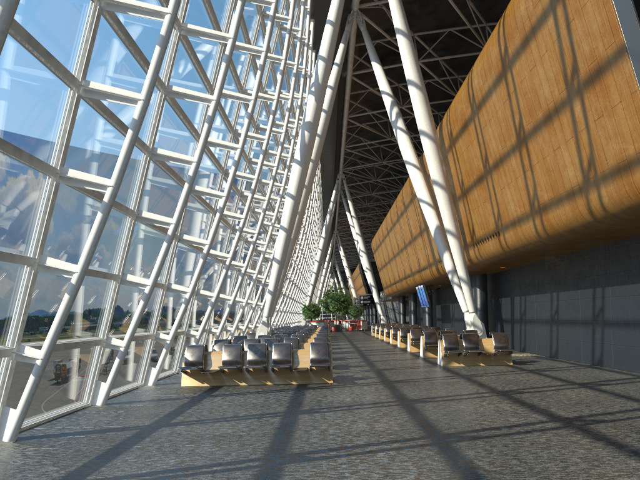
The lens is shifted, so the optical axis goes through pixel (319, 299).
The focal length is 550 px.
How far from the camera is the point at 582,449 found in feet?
18.4

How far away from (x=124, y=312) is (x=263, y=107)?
10.8 metres

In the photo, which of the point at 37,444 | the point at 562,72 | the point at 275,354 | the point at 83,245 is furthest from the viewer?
the point at 275,354

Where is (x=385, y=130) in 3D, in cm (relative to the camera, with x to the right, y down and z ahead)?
(566, -1454, 4727)

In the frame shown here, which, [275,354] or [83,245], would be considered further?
[275,354]

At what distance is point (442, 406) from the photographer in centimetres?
844

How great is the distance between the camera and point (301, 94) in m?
20.4

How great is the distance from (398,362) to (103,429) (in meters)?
10.5

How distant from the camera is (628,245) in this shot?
41.0ft

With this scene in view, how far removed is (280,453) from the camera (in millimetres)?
5747

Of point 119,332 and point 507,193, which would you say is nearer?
point 119,332

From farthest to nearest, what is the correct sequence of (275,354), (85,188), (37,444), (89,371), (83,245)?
1. (275,354)
2. (89,371)
3. (83,245)
4. (85,188)
5. (37,444)

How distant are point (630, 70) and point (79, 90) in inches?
306

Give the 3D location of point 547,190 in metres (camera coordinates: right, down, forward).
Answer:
(4.96, -2.37, 12.00)

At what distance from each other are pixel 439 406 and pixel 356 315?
2093 inches

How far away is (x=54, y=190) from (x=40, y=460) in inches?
126

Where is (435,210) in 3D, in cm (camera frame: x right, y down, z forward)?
(446, -344, 2132)

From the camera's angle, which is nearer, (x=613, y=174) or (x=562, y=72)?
(x=613, y=174)

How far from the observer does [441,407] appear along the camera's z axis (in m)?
8.33

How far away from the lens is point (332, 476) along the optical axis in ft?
16.0

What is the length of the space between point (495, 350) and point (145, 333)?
9.12m

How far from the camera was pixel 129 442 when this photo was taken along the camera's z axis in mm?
6456

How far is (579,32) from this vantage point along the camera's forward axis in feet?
30.3
